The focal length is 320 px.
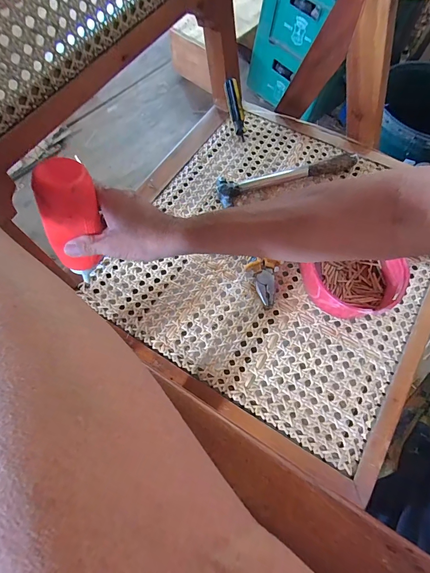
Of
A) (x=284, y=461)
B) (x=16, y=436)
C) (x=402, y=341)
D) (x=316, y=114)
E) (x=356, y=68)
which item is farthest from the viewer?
(x=316, y=114)

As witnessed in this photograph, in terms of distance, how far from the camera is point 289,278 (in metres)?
0.46

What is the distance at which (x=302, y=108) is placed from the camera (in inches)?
22.71

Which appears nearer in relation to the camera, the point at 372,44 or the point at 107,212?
the point at 107,212

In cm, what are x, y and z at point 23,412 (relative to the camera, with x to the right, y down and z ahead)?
(-5.4, 3.6, 9.1)

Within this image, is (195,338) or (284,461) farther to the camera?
(195,338)

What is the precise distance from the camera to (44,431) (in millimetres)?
89

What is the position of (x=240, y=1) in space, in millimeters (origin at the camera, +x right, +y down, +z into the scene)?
(94, -1058, 1190)

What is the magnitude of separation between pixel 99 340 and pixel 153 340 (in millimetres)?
314

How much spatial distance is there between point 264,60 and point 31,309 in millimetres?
1375

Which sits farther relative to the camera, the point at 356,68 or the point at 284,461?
the point at 356,68

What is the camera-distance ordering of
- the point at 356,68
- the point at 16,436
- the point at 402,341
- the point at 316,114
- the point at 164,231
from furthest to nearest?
the point at 316,114, the point at 356,68, the point at 402,341, the point at 164,231, the point at 16,436

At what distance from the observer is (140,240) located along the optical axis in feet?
1.16

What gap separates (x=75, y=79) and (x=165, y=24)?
0.15m

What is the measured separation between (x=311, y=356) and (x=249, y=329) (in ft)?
0.28

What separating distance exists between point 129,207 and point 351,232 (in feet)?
0.77

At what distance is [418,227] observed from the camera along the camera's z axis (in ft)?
0.93

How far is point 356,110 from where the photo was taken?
1.703ft

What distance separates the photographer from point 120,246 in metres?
0.35

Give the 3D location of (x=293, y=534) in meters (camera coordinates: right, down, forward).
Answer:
(0.031, 0.096, 0.125)

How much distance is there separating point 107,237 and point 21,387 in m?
0.28

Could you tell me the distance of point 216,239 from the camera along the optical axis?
0.35 meters

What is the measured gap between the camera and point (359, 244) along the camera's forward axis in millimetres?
318
